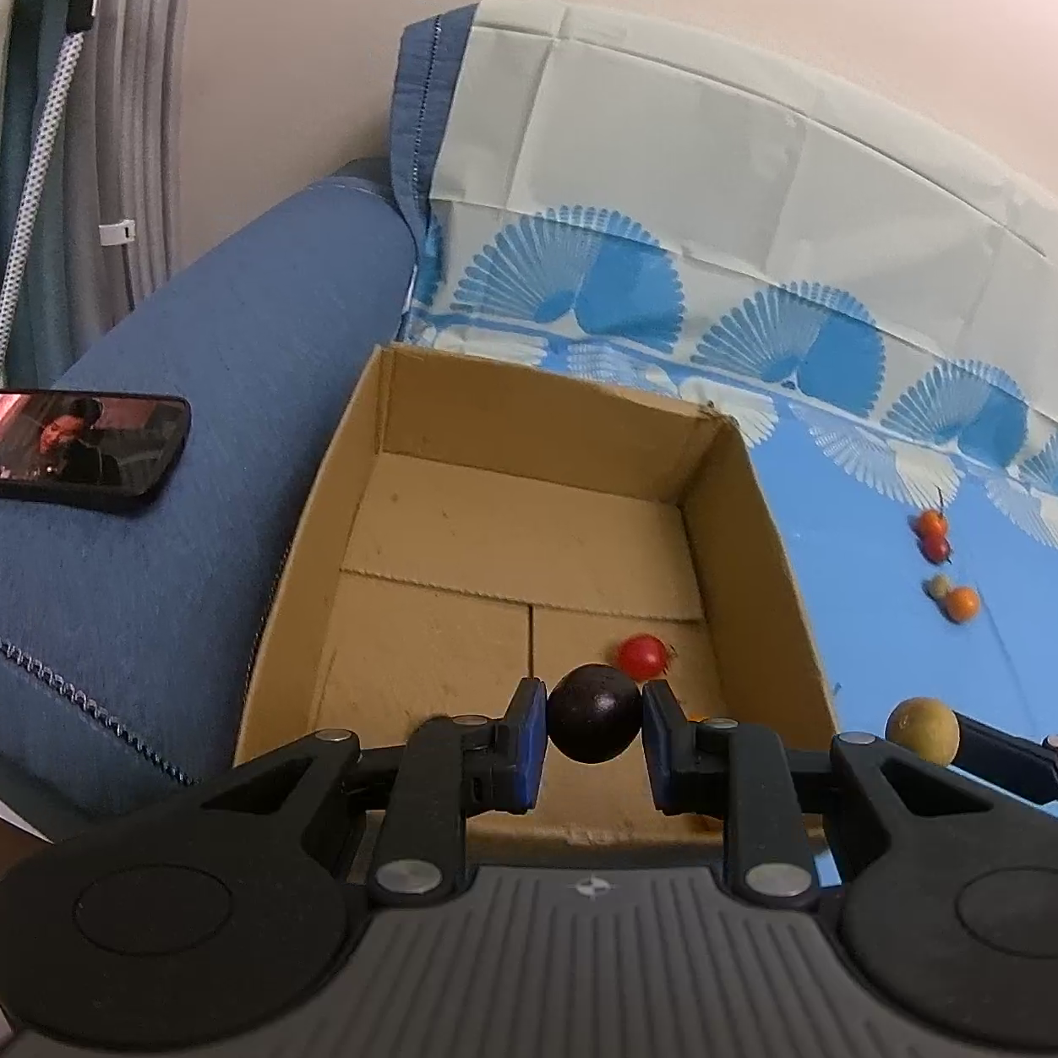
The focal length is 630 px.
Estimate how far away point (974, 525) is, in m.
0.71
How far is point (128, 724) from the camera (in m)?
0.20
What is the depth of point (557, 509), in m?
0.50
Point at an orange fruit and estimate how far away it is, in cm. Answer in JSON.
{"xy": [960, 604], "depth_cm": 57.0}
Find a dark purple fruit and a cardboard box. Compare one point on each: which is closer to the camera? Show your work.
Dark purple fruit: pixel (594, 711), depth ≈ 13.6 cm
Cardboard box: pixel (499, 520), depth ≈ 47.3 cm
Compare the depths: 13.6 < 47.3
Closer: dark purple fruit
